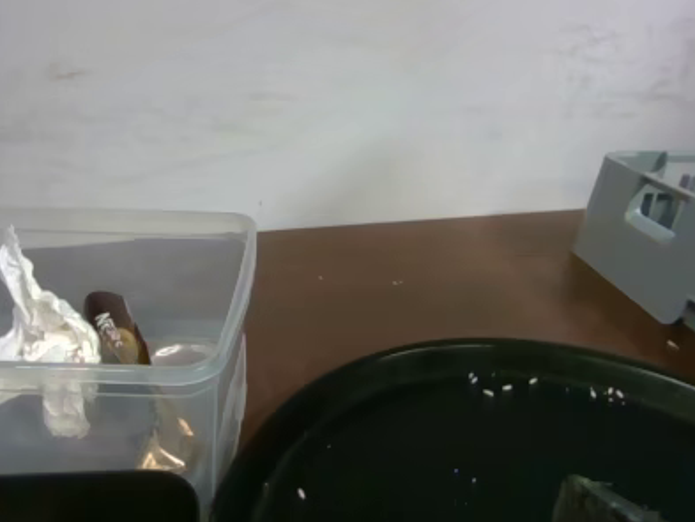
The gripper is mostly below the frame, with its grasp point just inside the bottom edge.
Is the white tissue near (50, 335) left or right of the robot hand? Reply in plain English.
With the gripper as reference, the white tissue near (50, 335) sits to the left.
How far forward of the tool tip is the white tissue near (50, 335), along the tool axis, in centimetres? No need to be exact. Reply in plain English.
Along where the gripper points, the separation between its tips and the white tissue near (50, 335) is 24 centimetres.
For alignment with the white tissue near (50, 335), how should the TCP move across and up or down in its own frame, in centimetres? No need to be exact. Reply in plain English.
The alignment correction needed for the white tissue near (50, 335) in the tool frame is 14 centimetres to the left and 10 centimetres down.
